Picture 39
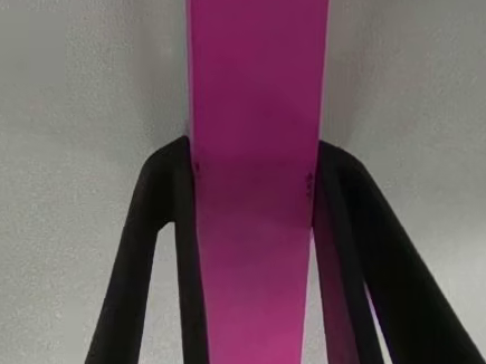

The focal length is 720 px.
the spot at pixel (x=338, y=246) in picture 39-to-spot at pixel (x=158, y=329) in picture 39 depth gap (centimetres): 4.5
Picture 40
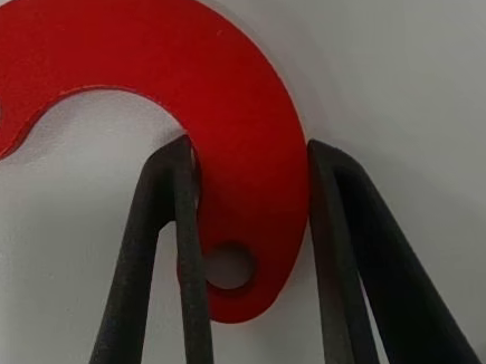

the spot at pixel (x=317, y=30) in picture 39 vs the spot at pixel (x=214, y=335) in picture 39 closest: spot at pixel (x=317, y=30) in picture 39
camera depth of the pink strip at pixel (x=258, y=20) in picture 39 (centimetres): 9.7
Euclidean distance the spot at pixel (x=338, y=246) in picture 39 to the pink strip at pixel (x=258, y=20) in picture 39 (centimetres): 3.2
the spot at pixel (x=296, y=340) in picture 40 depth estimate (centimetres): 12.7
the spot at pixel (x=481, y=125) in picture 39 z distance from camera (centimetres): 12.5
